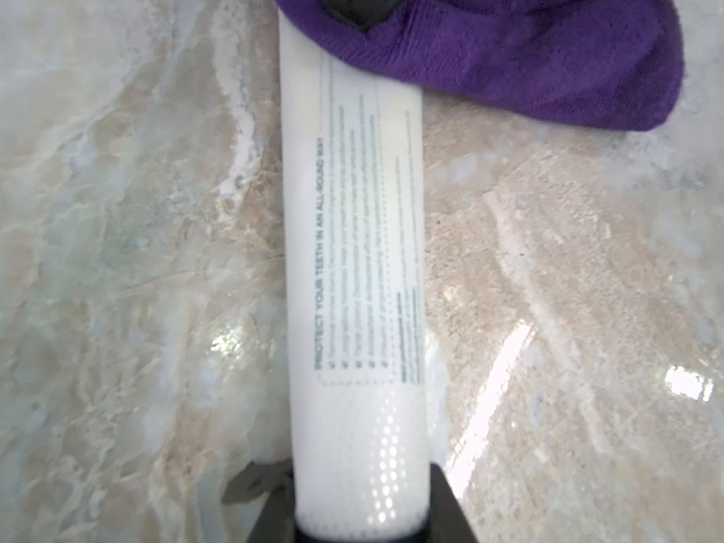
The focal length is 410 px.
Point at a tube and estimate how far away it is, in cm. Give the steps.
Pixel: (355, 259)
Endpoints: (349, 66), (364, 541)
Size in pixels = √((364 − 349)² + (541 − 66)²) = 475 px
Physical size ≈ 10.5 cm
Distance = focal length × physical size / size in pixels = 410 × 10.5 / 475 = 9.1 cm
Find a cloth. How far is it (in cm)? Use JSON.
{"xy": [512, 9], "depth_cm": 12.4}
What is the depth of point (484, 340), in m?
0.12
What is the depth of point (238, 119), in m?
0.12
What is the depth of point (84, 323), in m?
0.10
